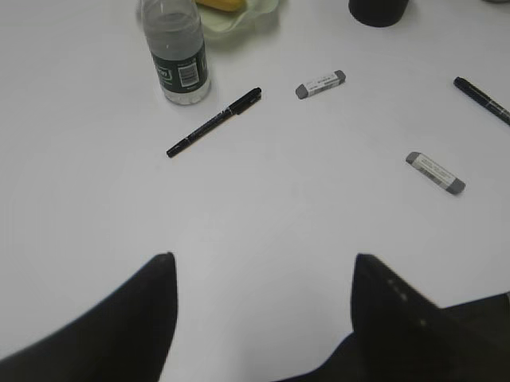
(1) Lateral shift needed to align the end effector with the eraser @ (x=443, y=178)?
A) 20 centimetres to the left
B) 20 centimetres to the right
Solution: B
(2) Distance from the end of the fingers to the black pen @ (x=252, y=95), please.
A) 26 centimetres
B) 38 centimetres
Solution: B
(3) Depth estimate for the eraser @ (x=443, y=178), please.
A) 25 centimetres
B) 43 centimetres
C) 74 centimetres
Solution: B
